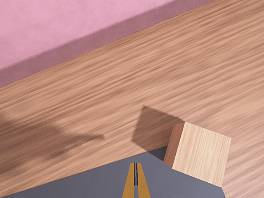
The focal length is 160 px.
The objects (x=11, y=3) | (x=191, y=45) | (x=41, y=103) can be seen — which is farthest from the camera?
(x=11, y=3)

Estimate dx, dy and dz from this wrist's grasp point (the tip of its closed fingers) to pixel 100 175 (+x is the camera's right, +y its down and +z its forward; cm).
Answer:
(-4.7, 3.5, 4.9)

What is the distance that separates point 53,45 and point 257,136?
1.687 feet

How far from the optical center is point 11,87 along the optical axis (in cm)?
25.0

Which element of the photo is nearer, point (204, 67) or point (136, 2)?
point (204, 67)

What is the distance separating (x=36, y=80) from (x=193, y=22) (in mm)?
281

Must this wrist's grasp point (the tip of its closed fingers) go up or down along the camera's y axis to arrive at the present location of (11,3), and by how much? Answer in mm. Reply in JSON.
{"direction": "up", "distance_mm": 258}

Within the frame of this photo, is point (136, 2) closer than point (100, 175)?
No

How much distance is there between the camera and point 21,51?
42.9 centimetres

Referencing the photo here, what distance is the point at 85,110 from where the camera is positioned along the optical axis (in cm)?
24.0

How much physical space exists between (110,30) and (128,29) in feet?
0.234

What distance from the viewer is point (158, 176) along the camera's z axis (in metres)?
0.215

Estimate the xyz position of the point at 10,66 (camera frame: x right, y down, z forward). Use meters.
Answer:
(-0.354, -0.095, 0.460)

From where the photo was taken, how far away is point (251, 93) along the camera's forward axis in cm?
24.3

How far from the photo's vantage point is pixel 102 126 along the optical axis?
23.4 centimetres

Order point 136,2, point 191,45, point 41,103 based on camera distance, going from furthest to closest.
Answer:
point 136,2 > point 191,45 > point 41,103

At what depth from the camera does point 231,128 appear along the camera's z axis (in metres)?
0.231

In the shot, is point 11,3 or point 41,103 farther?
point 11,3

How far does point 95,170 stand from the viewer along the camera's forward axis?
218 millimetres

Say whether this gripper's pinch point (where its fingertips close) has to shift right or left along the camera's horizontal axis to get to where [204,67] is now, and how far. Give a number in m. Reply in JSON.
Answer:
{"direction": "right", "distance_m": 0.113}

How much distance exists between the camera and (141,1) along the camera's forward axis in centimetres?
45.0

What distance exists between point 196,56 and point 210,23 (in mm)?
70

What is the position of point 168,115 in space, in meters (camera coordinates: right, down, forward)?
(0.054, 0.024, 0.236)

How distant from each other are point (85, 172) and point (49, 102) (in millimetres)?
117

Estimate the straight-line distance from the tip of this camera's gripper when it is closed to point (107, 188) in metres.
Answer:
0.077

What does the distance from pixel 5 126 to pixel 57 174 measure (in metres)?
0.108

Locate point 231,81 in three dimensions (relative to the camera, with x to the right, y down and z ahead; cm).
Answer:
(15.5, -2.7, 24.8)
